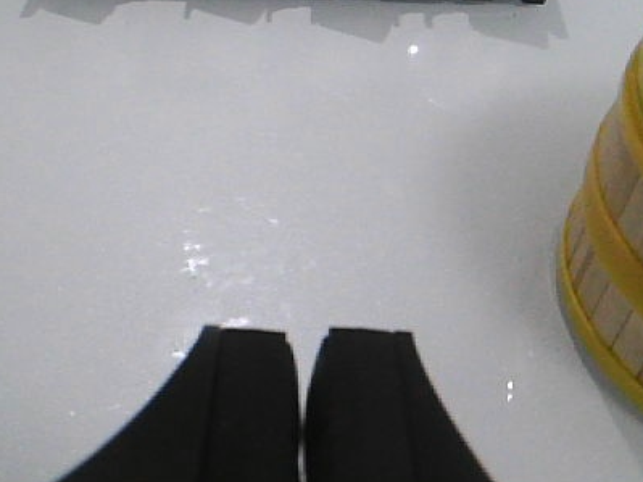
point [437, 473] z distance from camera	9 centimetres
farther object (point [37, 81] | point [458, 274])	point [37, 81]
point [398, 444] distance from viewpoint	9 centimetres
